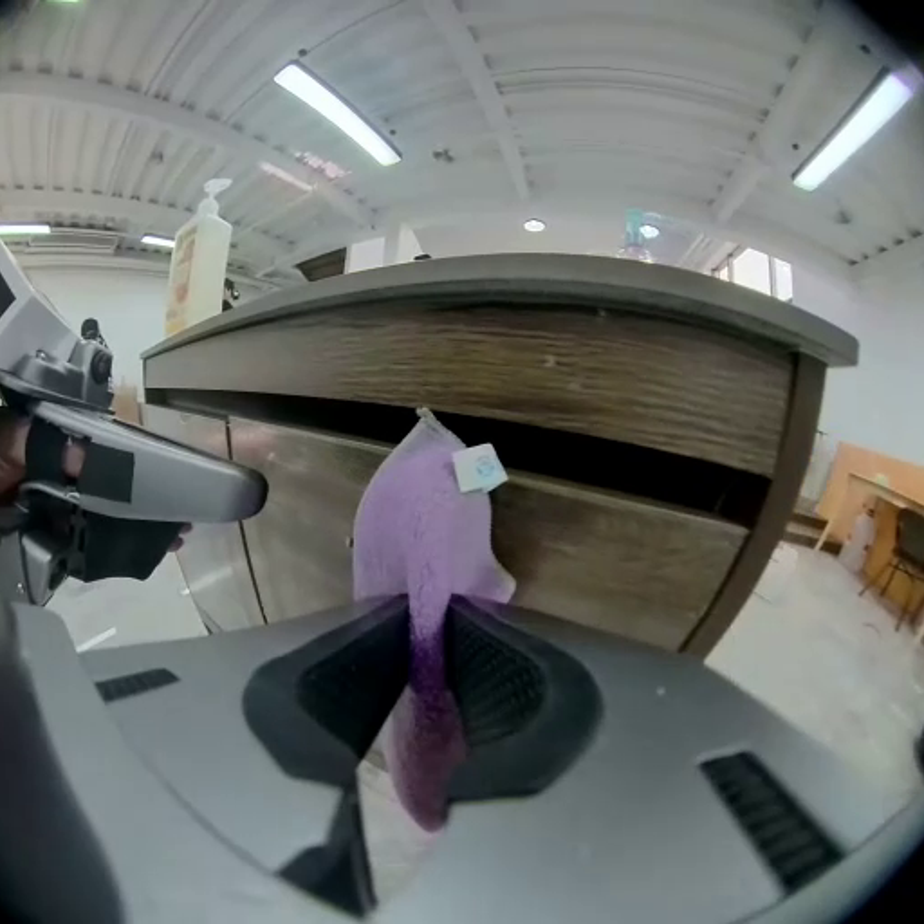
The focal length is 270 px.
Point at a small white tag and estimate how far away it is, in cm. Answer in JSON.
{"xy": [480, 470], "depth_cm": 11.2}
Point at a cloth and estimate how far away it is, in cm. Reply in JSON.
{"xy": [419, 535], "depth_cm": 10.3}
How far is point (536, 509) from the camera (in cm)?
11.5
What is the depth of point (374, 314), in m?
0.126
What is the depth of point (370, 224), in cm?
278.2
